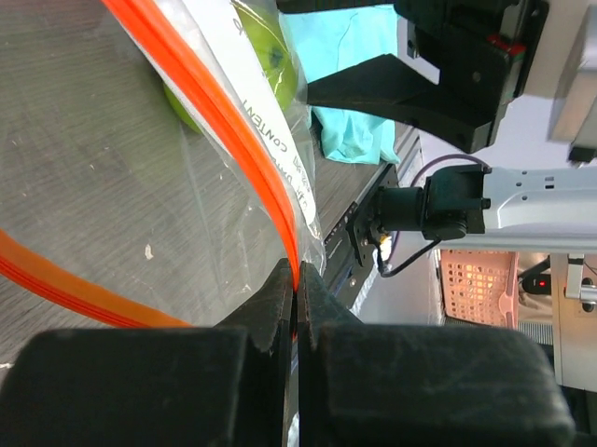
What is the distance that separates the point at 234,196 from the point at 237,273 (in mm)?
60

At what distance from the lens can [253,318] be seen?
86 millimetres

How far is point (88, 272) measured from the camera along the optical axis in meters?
0.186

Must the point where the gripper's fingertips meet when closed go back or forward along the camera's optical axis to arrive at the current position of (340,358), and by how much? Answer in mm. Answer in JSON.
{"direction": "back", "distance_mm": 117}

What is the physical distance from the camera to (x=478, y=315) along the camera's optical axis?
953 millimetres

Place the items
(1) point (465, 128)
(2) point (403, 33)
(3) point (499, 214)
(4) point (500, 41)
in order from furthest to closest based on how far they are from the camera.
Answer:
(2) point (403, 33) → (3) point (499, 214) → (1) point (465, 128) → (4) point (500, 41)

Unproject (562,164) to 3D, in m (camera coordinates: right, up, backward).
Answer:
(0.495, 0.114, -0.677)

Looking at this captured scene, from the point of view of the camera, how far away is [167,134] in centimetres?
22.7

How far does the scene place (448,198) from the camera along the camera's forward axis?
1.472 feet

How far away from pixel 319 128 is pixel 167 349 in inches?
14.94

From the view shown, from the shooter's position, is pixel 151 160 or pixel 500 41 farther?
pixel 151 160

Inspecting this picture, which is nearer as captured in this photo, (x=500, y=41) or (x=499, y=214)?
(x=500, y=41)

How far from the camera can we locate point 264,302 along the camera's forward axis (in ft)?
0.318

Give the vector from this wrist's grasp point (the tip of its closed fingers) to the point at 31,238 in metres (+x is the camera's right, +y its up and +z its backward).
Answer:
(-0.119, 0.011, -0.014)

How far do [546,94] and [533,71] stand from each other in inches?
0.56

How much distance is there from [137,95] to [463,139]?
7.53 inches

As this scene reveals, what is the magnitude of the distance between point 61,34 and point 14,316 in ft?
0.437

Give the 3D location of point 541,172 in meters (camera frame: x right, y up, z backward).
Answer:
(0.281, 0.061, -0.418)

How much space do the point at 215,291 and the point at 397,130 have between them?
0.495 m

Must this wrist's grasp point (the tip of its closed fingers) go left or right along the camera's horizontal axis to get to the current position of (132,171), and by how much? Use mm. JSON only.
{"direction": "left", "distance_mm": 92}

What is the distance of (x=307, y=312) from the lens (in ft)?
0.296

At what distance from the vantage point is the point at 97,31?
18.9 cm

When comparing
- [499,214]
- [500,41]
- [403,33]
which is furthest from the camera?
[403,33]

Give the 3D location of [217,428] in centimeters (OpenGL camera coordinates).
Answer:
(-0.7, -1.7, -3.0)

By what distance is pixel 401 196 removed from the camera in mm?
497

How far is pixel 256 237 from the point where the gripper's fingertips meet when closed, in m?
0.159

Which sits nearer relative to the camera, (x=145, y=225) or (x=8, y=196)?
(x=8, y=196)
